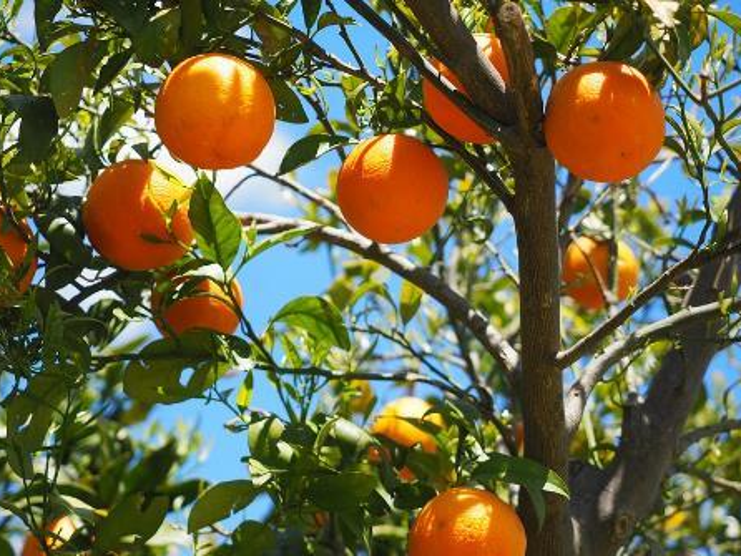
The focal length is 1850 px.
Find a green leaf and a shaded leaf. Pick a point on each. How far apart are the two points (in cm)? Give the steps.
Green leaf: pixel (170, 369), depth ≈ 125.1 cm
Shaded leaf: pixel (221, 503), depth ≈ 123.5 cm
Gap across the image ≈ 9.6 cm
Depth gap = 125.1 − 123.5 = 1.6 cm
Straight-line distance = √(gap across the image² + depth gap²) = √(9.6² + 1.6²) = 9.7 cm
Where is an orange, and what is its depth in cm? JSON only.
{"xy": [603, 121], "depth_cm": 110.3}
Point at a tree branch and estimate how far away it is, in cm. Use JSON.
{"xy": [406, 273], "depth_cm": 142.3}
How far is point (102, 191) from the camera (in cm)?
122.0
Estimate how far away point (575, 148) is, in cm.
111.4
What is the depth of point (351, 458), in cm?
130.3
